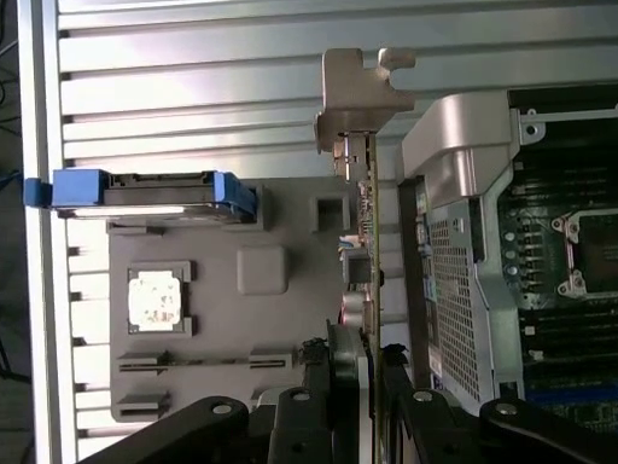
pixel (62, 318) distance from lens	0.429 metres.
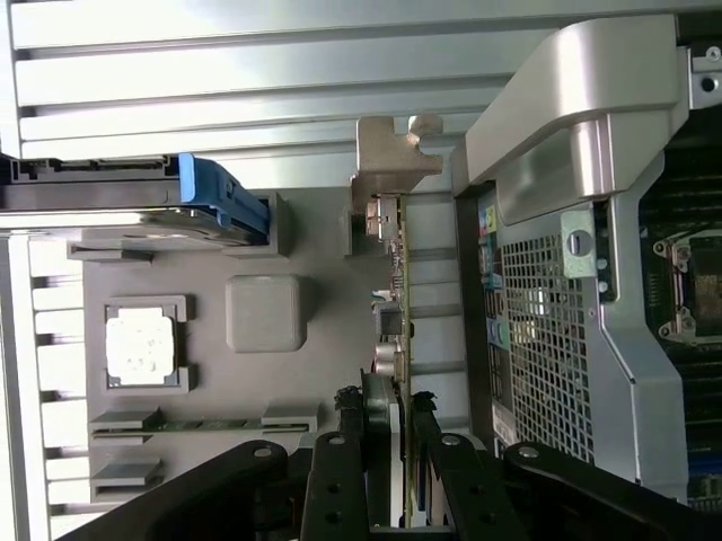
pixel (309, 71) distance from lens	0.310 metres.
